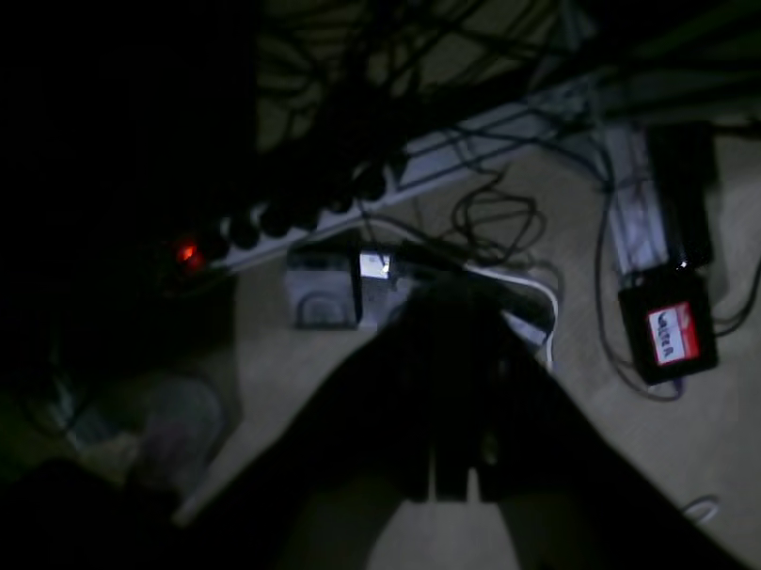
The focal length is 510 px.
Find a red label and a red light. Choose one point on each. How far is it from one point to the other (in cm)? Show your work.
Red label: at (668, 328), depth: about 63.0 cm
Red light: at (189, 252), depth: about 61.0 cm
Offset across the image: about 58.8 cm
Depth offset = 63.0 - 61.0 = 2.0 cm
Total distance = sqrt(offset across the image^2 + depth offset^2) = sqrt(58.8^2 + 2.0^2) = 58.8 cm
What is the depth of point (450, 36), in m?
0.575
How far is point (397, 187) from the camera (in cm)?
60.5
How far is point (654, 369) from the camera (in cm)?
65.0
